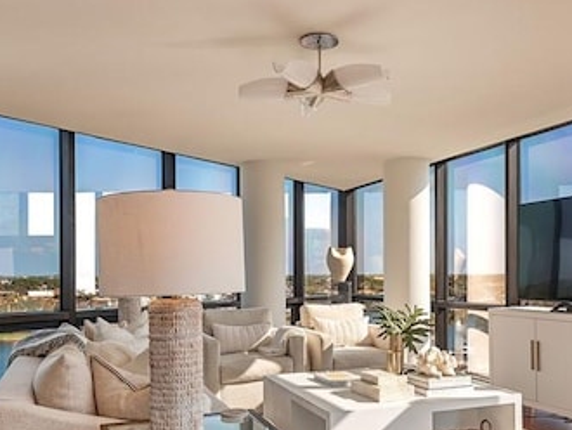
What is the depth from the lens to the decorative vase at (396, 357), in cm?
357.8
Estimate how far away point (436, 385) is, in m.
3.396
